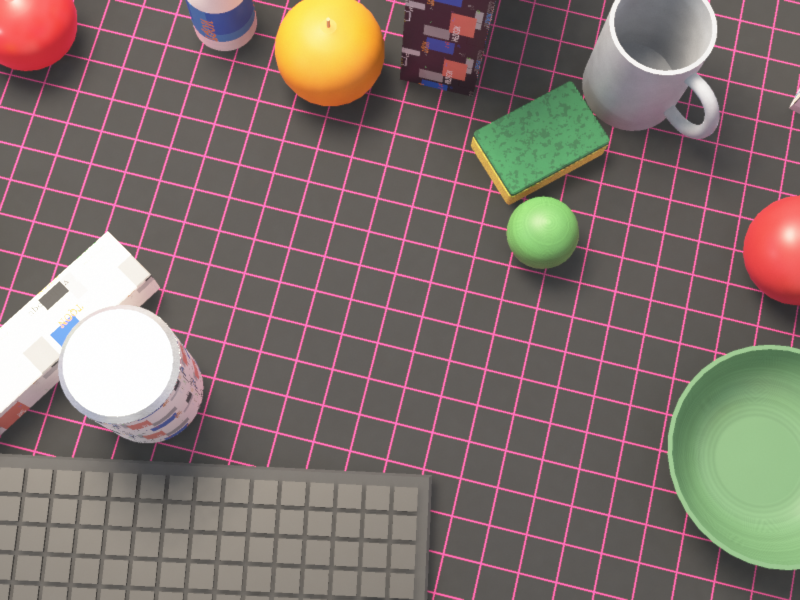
In the comparison between the can at (130, 374) and the mug at (656, 47), the closer to the camera is the can.
From where the picture was taken, point (399, 132) is about 33 inches away.
Measured from the camera, point (542, 515) is 30 inches away.
The sponge at (539, 142) appears at a camera distance of 32 inches.
In camera coordinates, the ball at (542, 232) has a depth of 30 inches.
The distance from the camera to point (491, 241) comes out to 32 inches.
In camera coordinates, point (192, 381) has a depth of 29 inches.
